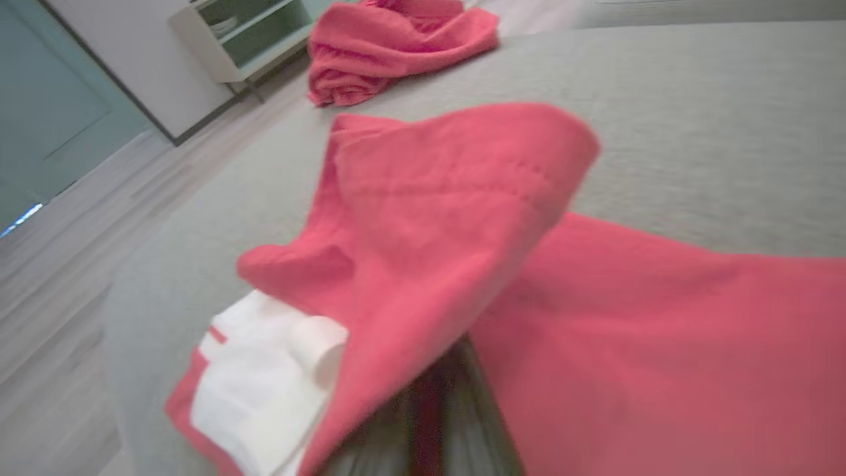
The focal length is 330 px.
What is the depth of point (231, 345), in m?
0.146
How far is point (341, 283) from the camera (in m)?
0.143
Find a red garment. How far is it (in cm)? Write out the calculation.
Position in the image: (383, 40)
Endpoints: (310, 54), (491, 48)
Size in pixels = √((491 - 310)² + (54 - 48)²) = 181 px
True size ≈ 16.7 cm
Distance from the camera = focal length × true size / size in pixels = 330 × 16.7 / 181 = 30.4 cm
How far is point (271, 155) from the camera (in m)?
0.320
